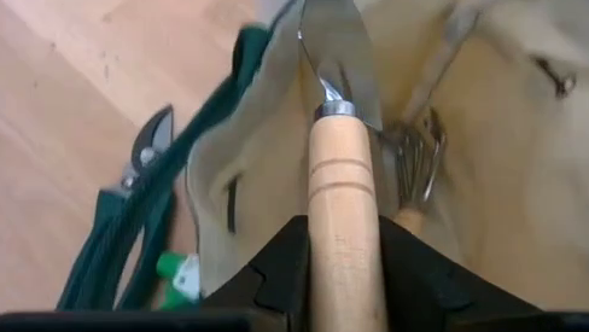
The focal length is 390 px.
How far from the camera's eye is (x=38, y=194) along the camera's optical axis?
10.74 inches

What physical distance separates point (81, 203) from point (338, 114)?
0.762ft

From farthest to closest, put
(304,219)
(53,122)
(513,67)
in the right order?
(53,122) → (513,67) → (304,219)

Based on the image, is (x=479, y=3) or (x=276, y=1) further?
(x=276, y=1)

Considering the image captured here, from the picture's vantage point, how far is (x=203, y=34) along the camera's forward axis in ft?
1.090

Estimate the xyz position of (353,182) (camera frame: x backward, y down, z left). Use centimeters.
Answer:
(-9.2, 0.4, -1.4)

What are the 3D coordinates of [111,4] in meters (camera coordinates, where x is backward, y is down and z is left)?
(-0.355, -0.149, 0.168)

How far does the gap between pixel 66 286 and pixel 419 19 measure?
24.7cm

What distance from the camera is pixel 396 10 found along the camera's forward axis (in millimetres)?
163

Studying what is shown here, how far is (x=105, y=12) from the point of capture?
350mm

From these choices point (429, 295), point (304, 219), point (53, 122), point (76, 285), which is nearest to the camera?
point (429, 295)

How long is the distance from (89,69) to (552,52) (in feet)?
1.057

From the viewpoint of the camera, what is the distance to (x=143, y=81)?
1.027 feet

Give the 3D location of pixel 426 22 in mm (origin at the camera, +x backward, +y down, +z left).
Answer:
(-168, -62, -57)

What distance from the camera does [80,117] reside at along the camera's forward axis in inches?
11.82

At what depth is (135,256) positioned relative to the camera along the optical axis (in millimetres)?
250

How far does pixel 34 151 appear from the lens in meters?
0.289

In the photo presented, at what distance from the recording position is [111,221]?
0.820ft

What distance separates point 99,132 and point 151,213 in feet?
0.289

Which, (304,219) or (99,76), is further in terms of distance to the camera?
(99,76)

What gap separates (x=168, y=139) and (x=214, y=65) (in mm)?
75

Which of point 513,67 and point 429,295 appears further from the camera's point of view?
point 513,67

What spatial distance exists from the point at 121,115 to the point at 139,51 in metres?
0.064
